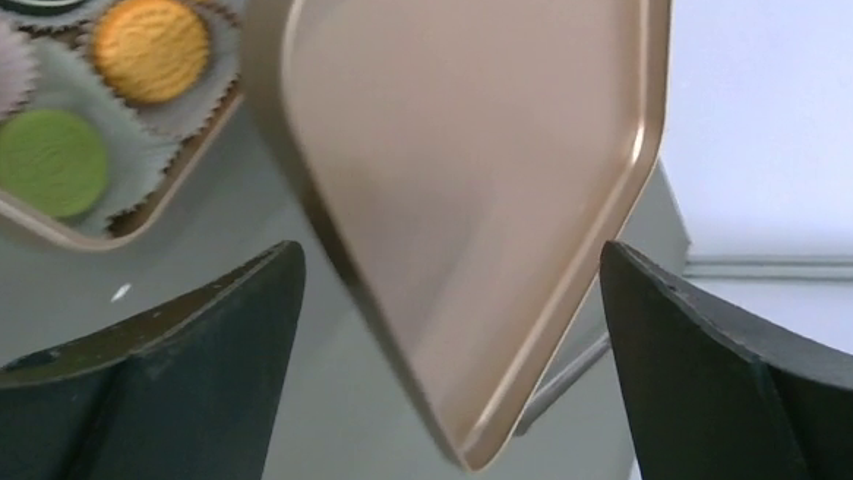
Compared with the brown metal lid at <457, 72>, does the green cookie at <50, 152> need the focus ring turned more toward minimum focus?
No.

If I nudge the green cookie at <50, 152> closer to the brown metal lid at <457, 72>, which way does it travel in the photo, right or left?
Right.

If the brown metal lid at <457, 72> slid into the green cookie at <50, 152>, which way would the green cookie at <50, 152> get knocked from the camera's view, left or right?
Left.

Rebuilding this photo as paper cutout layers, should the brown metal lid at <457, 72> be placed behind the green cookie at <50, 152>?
No.

